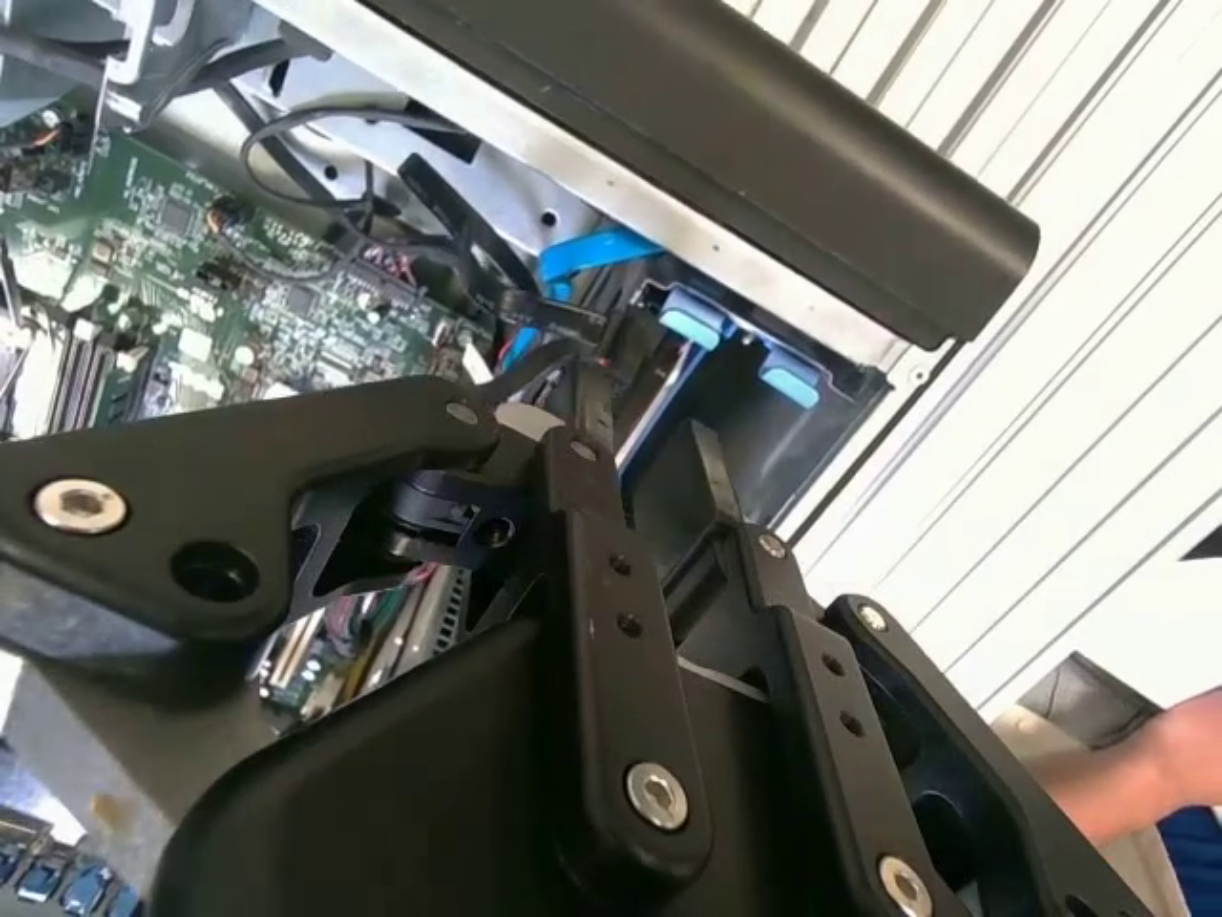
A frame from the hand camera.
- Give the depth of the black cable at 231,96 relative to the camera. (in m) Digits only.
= 0.300
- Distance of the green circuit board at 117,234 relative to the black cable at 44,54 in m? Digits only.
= 0.152
